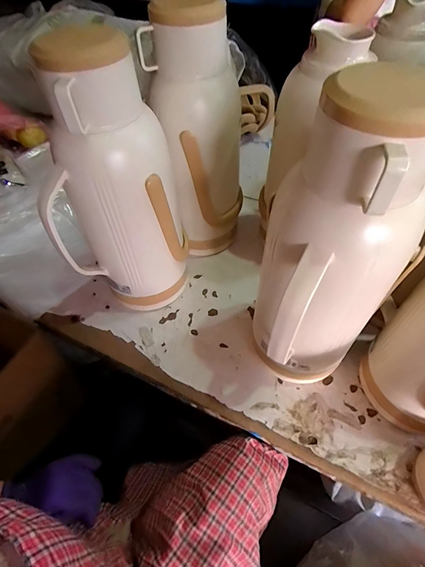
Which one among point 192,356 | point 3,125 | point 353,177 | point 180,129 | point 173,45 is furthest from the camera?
point 3,125

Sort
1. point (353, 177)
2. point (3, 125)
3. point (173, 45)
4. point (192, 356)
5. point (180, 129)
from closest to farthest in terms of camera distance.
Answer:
point (353, 177) → point (173, 45) → point (180, 129) → point (192, 356) → point (3, 125)

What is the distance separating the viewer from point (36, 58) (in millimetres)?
321

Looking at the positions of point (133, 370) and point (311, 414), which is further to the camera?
point (133, 370)

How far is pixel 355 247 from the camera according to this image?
28.8 centimetres

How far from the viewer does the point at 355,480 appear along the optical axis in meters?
0.45

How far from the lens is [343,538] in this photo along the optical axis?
1.999 feet

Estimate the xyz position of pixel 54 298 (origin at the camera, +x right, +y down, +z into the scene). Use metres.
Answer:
(-0.323, 0.030, 0.649)

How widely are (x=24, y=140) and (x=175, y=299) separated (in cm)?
76.9

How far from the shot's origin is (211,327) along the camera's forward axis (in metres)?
0.60

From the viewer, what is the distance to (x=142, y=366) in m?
0.56

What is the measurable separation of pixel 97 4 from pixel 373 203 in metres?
1.90

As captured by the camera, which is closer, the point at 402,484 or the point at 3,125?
the point at 402,484

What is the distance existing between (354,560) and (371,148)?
67.8 cm

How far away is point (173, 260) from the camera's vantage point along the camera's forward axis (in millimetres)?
545

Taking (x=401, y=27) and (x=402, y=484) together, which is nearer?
(x=402, y=484)

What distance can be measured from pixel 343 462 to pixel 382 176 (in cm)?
40.9

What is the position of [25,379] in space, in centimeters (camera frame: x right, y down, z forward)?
(-34.6, 17.8, 58.8)

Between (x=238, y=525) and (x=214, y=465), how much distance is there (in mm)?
80

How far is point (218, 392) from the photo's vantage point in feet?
1.72

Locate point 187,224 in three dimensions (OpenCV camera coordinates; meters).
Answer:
(-0.046, -0.111, 0.598)

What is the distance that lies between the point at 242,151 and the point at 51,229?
66.1 centimetres

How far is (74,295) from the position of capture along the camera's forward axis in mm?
652
